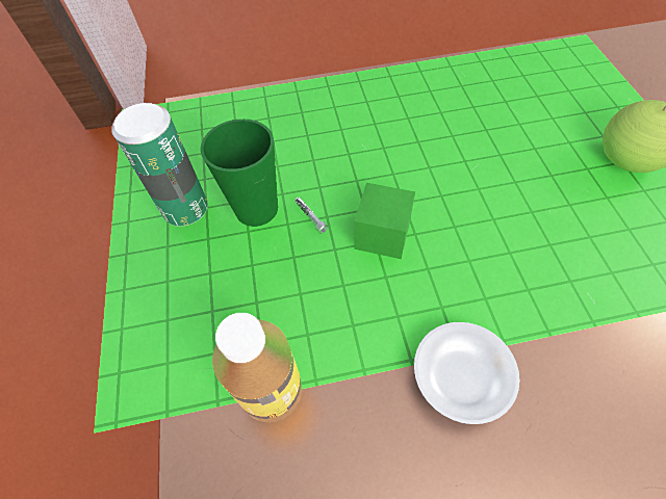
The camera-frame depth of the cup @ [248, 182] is 428 mm.
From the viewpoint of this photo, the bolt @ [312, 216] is 494 mm away.
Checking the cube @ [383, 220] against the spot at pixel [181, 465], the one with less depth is the spot at pixel [181, 465].
